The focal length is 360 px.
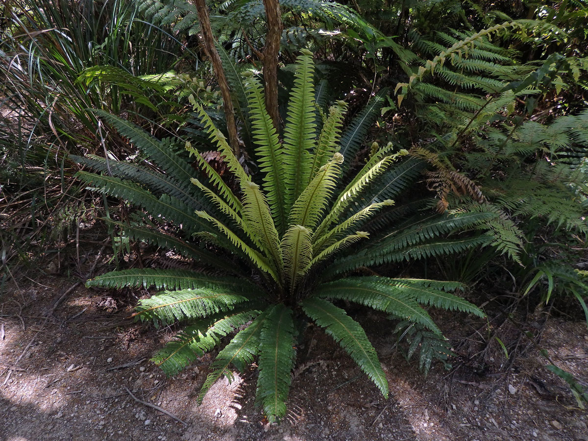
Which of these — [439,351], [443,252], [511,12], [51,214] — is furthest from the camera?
[511,12]

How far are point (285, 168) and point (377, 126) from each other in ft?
3.21

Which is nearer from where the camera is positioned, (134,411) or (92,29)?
(134,411)

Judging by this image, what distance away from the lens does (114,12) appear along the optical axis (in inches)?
103

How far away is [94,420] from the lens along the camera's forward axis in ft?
5.07

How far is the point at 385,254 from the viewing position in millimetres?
1790

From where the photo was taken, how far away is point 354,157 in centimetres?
212

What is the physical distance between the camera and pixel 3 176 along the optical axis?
7.61 feet

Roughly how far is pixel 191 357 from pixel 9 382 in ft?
3.56

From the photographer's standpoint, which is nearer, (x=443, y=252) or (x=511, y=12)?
(x=443, y=252)

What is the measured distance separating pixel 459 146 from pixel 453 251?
632 mm

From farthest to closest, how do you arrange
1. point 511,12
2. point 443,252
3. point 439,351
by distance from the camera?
1. point 511,12
2. point 443,252
3. point 439,351

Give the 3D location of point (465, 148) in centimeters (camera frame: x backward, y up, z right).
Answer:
(-222, 44, 106)

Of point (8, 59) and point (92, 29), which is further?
point (92, 29)

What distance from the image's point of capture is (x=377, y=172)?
1.86 meters

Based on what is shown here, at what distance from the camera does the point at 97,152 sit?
2441mm

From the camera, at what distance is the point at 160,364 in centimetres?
130

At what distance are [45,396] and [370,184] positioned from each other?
6.23ft

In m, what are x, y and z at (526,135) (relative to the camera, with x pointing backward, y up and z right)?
(-1.87, 0.44, 1.21)

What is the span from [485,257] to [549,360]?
52cm

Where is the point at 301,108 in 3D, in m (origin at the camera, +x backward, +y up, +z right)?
(-1.61, 0.51, 0.03)

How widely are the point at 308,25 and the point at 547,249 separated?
2.18 m

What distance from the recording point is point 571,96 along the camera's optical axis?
2.37 metres
